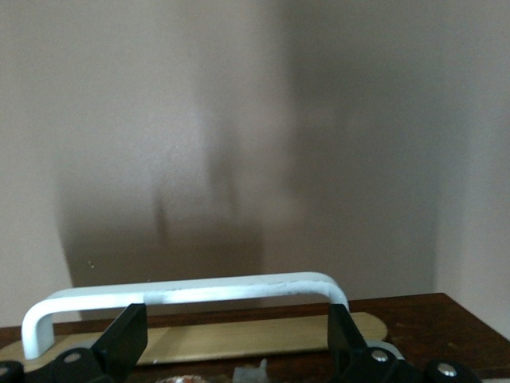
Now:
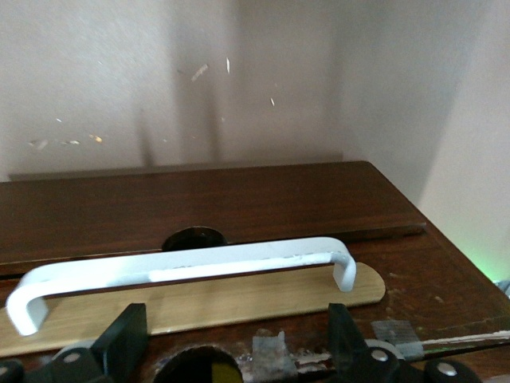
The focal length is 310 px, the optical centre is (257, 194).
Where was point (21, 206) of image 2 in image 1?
out of view
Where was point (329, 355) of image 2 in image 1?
on the gripper
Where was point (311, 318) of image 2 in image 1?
moved
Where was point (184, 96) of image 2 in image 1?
hidden
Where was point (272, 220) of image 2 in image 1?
out of view
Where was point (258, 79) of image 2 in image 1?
hidden
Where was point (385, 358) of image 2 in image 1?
on the gripper
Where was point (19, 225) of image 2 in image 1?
out of view
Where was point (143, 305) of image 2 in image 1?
on the gripper
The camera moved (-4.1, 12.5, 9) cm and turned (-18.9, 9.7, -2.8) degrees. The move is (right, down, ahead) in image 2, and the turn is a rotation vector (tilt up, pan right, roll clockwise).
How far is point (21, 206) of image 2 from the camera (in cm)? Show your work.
Same point in image 1: out of view, so can't triangulate
Estimated depth ≈ 22.5 cm
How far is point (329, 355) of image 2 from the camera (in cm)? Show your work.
Same point in image 1: it moves with the camera, so can't triangulate
Estimated depth ≈ 14.1 cm
